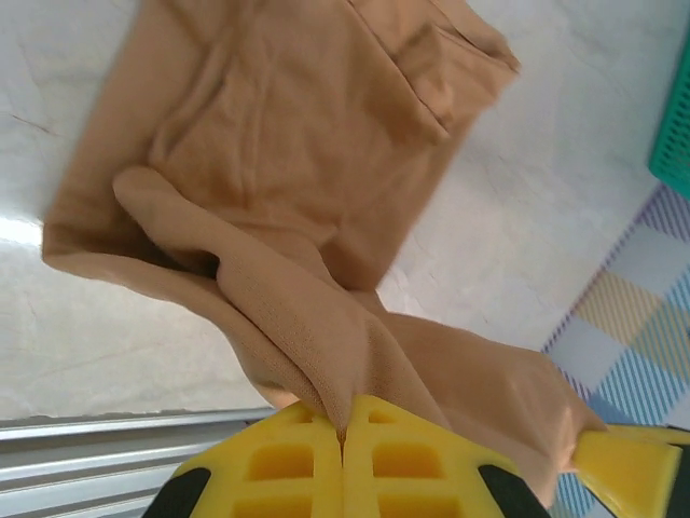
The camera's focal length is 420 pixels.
How far off is the spot at pixel x=327, y=189 from whoever took this picture? Give it in cm. Format: JSON
=> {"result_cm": 24.8}
Which is nearer to the camera, would you say: the spot at pixel x=53, y=453 or the spot at pixel x=214, y=397? Format: JSON
=> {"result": "spot at pixel x=53, y=453"}
how far apart the spot at pixel x=53, y=453 and the spot at pixel x=382, y=421
Give it in cm. Format: JSON
=> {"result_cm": 25.2}
Can you see whether the spot at pixel x=610, y=160 or the spot at pixel x=382, y=421 is farther from the camera? Format: JSON
=> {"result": "spot at pixel x=610, y=160"}
Please report the distance between the lens and the spot at pixel x=346, y=32. Give it in cm. Format: JSON
=> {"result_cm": 21.0}
